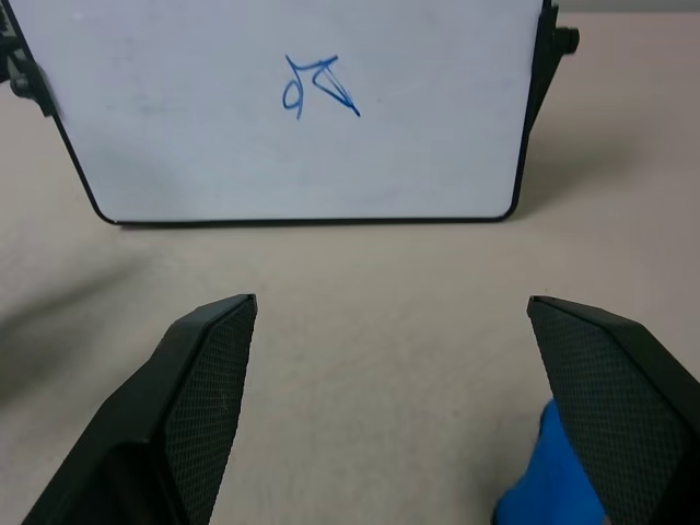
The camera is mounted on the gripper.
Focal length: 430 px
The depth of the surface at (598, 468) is 7.5 cm.
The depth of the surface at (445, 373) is 19.3 cm.
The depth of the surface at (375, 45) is 21.7 cm.
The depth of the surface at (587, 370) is 7.8 cm.
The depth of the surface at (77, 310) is 25.4 cm.
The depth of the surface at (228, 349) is 8.1 cm.
